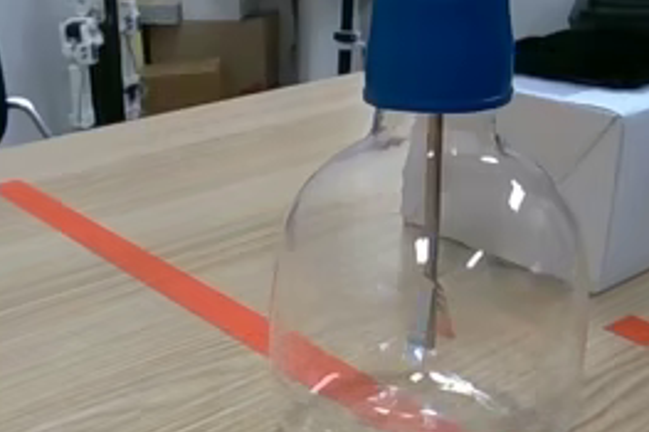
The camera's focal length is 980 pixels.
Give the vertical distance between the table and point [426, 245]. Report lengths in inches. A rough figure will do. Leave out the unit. 3
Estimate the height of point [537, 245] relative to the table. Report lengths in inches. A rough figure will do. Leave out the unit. 3
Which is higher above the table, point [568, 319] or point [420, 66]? point [420, 66]
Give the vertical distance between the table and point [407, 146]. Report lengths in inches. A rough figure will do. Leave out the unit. 4
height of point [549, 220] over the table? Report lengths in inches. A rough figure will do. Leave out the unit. 3
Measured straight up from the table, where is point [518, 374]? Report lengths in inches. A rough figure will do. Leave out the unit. 2
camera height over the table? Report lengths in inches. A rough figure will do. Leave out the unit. 7
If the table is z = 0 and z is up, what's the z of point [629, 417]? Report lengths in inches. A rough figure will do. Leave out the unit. 0
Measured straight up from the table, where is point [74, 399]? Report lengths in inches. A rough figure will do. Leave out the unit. 0
